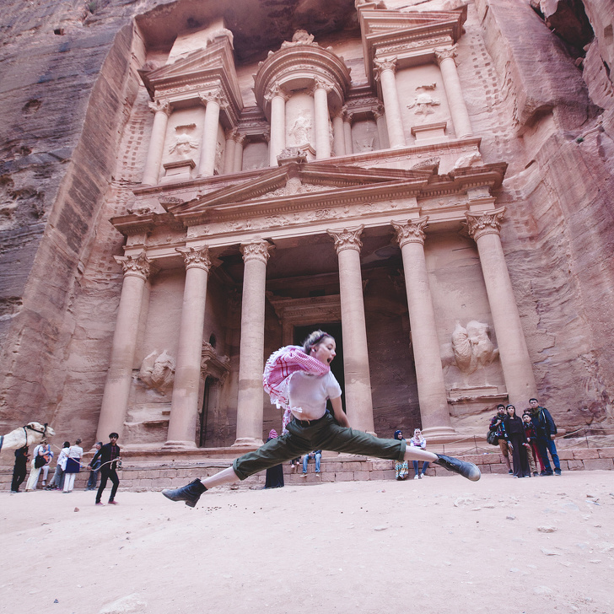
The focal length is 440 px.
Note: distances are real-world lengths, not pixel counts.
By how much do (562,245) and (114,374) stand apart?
14.2m

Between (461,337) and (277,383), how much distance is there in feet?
34.6

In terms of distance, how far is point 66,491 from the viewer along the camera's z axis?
10102 mm

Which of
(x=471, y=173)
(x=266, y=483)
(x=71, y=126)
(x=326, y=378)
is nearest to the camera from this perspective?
(x=326, y=378)

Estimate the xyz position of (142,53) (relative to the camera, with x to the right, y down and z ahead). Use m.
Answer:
(-9.23, -14.27, 24.89)

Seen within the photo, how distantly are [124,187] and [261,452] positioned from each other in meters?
18.4

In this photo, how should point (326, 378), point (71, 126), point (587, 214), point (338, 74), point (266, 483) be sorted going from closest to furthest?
1. point (326, 378)
2. point (266, 483)
3. point (587, 214)
4. point (71, 126)
5. point (338, 74)

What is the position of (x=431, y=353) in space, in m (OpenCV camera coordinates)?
(3.50, 1.32, 12.45)

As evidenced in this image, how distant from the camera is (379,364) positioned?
17.7m

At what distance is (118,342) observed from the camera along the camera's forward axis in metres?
14.5

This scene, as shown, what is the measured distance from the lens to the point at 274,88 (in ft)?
68.0

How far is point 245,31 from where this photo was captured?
984 inches

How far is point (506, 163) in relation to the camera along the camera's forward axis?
1424 cm

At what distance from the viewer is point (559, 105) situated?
1455 cm

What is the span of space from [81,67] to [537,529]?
906 inches

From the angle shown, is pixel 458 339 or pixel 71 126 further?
pixel 71 126

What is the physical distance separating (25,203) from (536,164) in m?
17.6

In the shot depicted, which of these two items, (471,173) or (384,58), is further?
(384,58)

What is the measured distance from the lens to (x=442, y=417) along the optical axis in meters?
11.8

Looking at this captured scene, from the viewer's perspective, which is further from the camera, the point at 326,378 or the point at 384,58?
the point at 384,58

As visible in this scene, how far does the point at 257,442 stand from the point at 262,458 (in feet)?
30.3

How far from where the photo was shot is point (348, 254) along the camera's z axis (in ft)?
46.6

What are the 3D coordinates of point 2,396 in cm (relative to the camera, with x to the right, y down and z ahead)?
(-866, 256, 1259)
